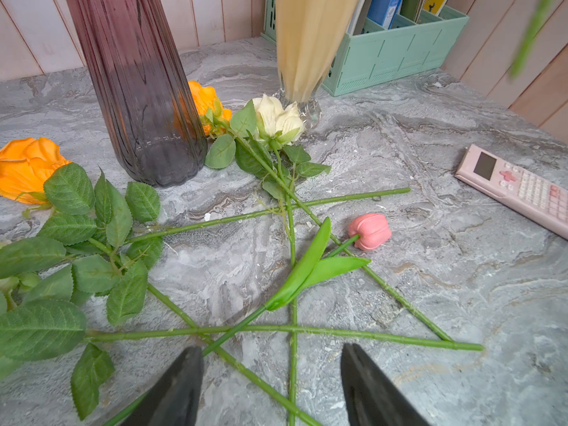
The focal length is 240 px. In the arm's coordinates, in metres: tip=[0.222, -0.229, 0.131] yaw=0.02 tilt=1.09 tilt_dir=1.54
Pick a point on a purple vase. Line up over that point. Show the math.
Purple vase: pixel (143, 93)
Going straight down, the gripper lands at: (258, 375)
Gap right in the picture ≈ -0.108 m
Gap up in the picture ≈ 0.187 m
Picture right, in the arm's axes = (cos(yaw), sin(yaw)) = (cos(0.02), sin(0.02)) = (1.000, 0.020)
Picture up, in the arm's axes = (-sin(yaw), cos(yaw)) = (-0.020, 1.000)
Move = gap right × picture right + gap up × picture up = -0.108 × (1.000, 0.020) + 0.187 × (-0.020, 1.000) = (-0.112, 0.185) m
Goal = tip + move = (0.222, -0.229) + (-0.112, 0.185) = (0.110, -0.044) m
Length of the move = √((-0.112)² + 0.185²) = 0.216 m
Lined up to begin with (within 0.02 m)? 0.216 ≥ 0.02, so no
